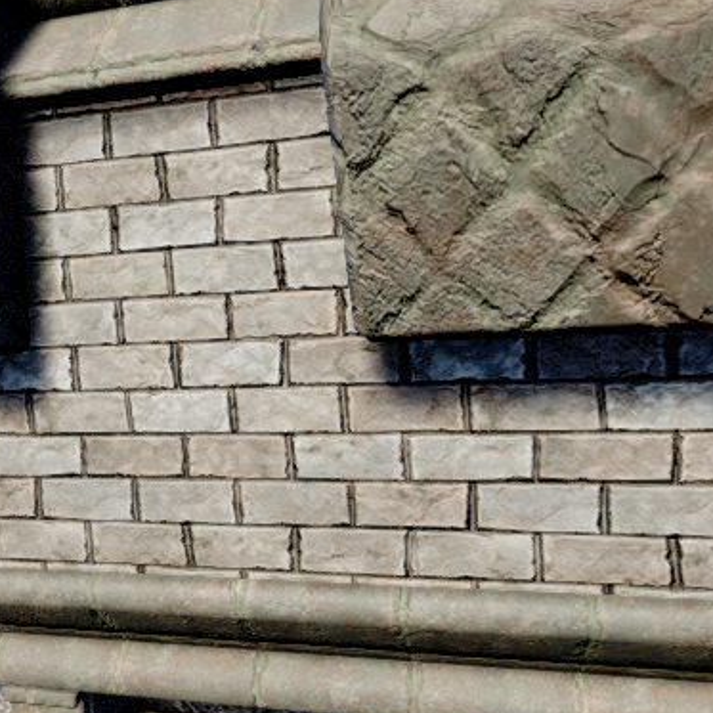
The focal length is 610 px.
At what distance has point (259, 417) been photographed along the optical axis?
1.95m

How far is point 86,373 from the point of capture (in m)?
2.05

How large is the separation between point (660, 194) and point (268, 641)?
180 centimetres

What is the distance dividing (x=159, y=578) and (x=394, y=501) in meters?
0.84

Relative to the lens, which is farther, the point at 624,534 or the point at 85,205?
the point at 85,205

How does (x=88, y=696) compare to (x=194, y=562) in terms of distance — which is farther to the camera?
(x=88, y=696)

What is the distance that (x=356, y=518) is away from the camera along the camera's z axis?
1.91m

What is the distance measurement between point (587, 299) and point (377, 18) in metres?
0.78

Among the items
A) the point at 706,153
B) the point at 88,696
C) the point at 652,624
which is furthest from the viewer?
the point at 88,696

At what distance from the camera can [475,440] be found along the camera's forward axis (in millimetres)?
1825

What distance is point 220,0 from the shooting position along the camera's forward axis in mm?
1938

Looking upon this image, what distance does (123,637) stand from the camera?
2241 mm

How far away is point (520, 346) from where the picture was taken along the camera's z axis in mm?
1783

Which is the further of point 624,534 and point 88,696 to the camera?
point 88,696

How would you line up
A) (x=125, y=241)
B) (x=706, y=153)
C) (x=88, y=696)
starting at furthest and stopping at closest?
(x=88, y=696)
(x=125, y=241)
(x=706, y=153)

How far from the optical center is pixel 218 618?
6.52ft

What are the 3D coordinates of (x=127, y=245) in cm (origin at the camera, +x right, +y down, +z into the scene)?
(-75, -36, 200)

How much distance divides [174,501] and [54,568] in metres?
0.54

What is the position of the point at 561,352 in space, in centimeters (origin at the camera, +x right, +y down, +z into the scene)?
(58, -1, 176)

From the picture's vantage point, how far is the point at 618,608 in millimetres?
1734

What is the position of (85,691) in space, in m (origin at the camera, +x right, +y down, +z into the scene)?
(-1.01, 1.24, 2.23)

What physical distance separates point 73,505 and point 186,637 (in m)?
0.62

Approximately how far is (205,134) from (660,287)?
4.53ft
